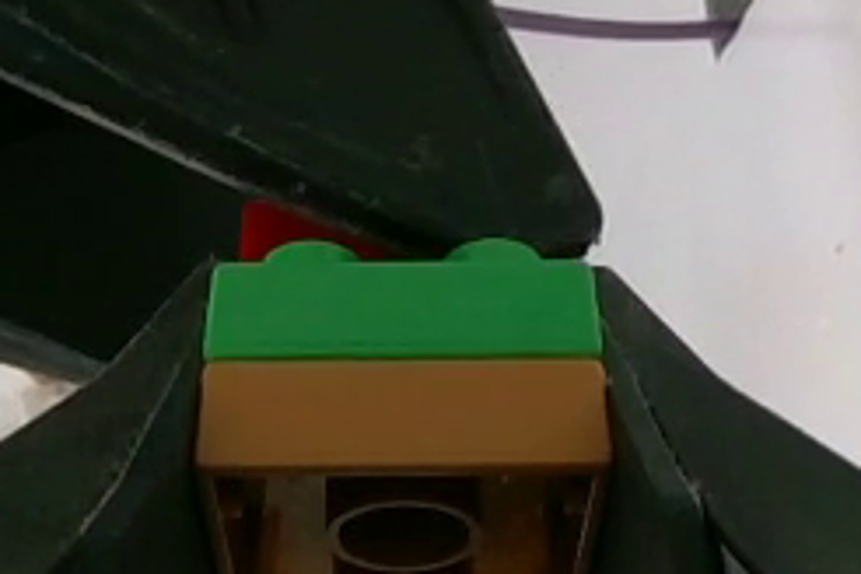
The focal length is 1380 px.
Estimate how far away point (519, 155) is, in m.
0.128
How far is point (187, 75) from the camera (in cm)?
12.4
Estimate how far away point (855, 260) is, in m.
0.442
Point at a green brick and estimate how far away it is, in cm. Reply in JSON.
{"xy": [491, 299], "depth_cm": 11.2}
